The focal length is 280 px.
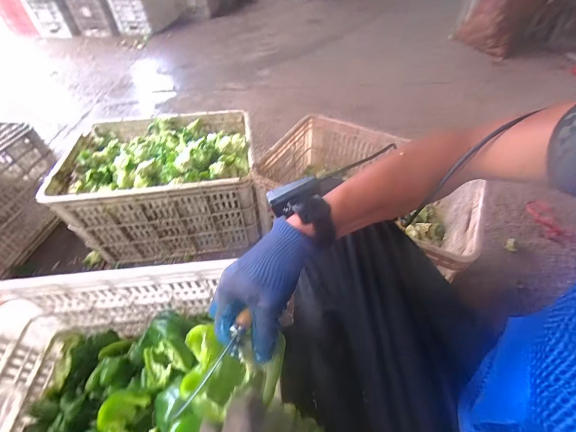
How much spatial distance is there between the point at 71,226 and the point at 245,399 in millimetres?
695

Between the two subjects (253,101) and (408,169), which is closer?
(408,169)

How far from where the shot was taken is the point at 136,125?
85.9 centimetres

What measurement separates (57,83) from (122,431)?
82.09 inches

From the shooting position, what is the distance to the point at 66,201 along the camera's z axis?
63.5 centimetres

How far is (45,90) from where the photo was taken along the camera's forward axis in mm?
1739

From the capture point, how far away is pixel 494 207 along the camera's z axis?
0.468 metres

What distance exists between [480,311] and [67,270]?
104.0cm

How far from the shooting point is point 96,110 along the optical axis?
1415mm

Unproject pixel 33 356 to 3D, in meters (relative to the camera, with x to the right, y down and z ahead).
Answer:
(-0.510, 0.282, 0.552)

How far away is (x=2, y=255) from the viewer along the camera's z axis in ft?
2.628

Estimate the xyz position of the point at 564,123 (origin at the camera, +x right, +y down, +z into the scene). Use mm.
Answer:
(228, -76, 228)

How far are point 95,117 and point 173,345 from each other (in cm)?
142.0

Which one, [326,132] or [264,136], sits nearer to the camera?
[326,132]

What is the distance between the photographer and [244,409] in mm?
256

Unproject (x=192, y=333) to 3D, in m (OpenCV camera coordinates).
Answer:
(-0.109, 0.134, 0.315)

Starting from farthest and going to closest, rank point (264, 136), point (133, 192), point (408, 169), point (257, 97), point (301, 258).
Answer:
1. point (257, 97)
2. point (264, 136)
3. point (133, 192)
4. point (408, 169)
5. point (301, 258)

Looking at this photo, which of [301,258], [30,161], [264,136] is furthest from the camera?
[264,136]

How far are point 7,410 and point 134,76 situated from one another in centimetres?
171.1

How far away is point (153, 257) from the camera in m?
0.826

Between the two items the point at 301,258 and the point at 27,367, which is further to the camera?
the point at 27,367

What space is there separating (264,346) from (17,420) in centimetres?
58.1

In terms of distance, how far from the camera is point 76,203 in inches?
25.66
